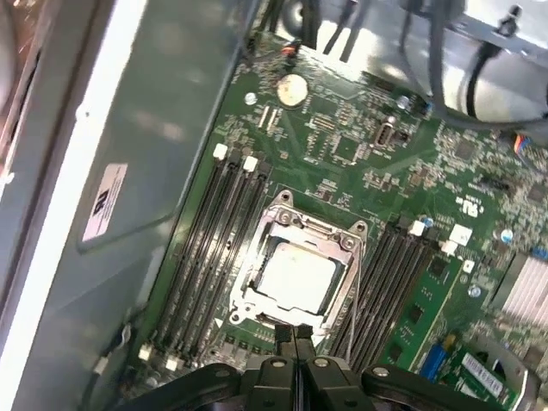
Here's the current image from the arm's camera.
The spot at [218, 12] — depth? Give it in inches. Leave out the unit.
Answer: 6.5
What is the depth value of the spot at [398, 150]? Give it in inches. Leave out the unit.
Answer: 9.1
Which of the cpu cover @ [309, 229] and the spot at [413, 375] is at the front, depth-wise?
Answer: spot at [413, 375]
Estimate the distance from the camera to the spot at [290, 134]. Give it in inches. Leave out the unit.
Answer: 9.1
